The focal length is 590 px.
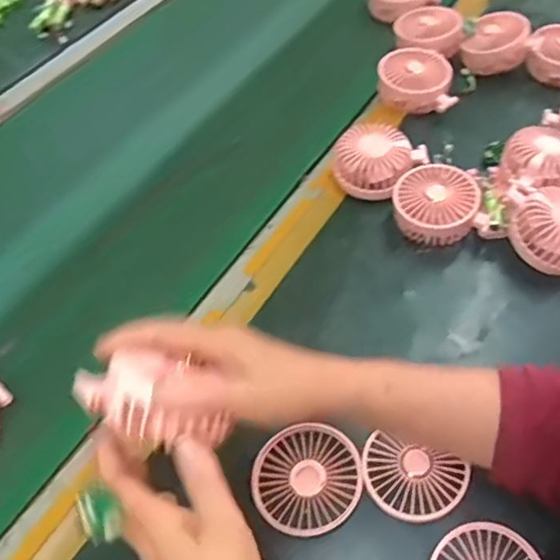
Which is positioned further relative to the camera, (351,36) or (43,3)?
(43,3)

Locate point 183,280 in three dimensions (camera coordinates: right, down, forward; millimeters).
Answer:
(-109, 1, 706)

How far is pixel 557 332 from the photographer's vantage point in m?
0.527

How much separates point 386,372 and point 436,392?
0.127ft

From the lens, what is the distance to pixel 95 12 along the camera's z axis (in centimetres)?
93.4

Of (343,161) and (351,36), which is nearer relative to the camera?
(343,161)

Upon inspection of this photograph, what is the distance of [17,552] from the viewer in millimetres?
476

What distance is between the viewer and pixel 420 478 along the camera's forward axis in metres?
0.465

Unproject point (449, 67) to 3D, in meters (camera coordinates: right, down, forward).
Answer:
(0.209, -0.263, 0.707)

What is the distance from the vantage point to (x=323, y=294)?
585mm

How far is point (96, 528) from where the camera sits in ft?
1.107

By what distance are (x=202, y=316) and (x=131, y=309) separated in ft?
0.496

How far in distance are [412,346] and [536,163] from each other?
232 millimetres

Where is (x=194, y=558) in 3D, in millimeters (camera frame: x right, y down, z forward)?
(-46, 155, 335)

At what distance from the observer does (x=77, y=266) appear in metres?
0.708

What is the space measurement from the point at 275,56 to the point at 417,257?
401 millimetres

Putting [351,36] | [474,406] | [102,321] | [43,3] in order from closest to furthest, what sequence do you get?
[474,406], [102,321], [351,36], [43,3]

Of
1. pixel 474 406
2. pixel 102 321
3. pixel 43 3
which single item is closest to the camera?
pixel 474 406

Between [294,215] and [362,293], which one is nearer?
[362,293]

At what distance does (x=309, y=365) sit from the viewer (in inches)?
15.28

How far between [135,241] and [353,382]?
39.5cm

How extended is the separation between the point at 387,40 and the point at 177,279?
1.505ft

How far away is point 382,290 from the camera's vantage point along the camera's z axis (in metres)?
0.580
